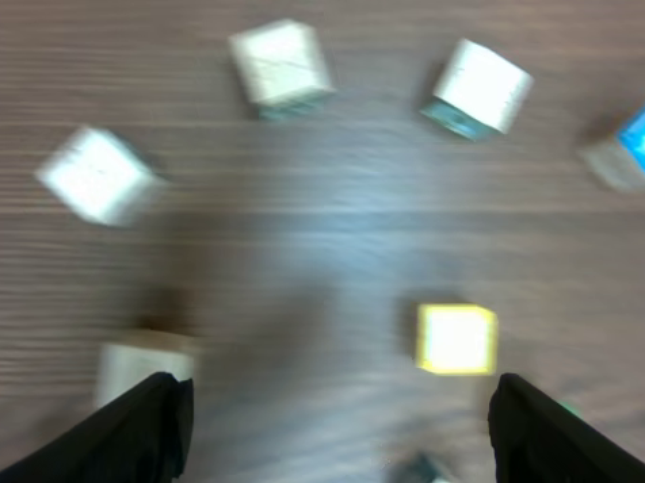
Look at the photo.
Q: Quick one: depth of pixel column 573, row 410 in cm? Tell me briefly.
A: Somewhere near 24.3 centimeters.
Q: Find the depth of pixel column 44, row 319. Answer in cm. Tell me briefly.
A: About 21.2 centimeters.
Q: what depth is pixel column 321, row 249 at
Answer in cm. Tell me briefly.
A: Pixel column 321, row 249 sits about 22.6 centimeters away.
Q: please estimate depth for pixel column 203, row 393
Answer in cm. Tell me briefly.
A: Estimated at 22.1 centimeters.
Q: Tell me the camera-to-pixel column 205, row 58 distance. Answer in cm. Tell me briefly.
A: About 21.7 centimeters.
